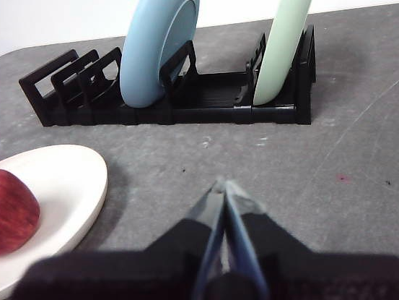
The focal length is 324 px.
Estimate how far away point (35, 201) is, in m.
0.310
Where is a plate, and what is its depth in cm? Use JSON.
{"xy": [68, 184], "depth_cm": 35.6}
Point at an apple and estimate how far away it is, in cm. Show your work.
Position in the image: (10, 221)
Edge pixels: (14, 175), (14, 251)
Size in pixels = 251 - 175 = 76 px
Actual size ~ 6.5 cm
Depth = focal length * actual size / size in pixels = 324 * 6.5 / 76 = 27.7 cm
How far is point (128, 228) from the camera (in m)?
0.295
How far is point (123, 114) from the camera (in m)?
0.450
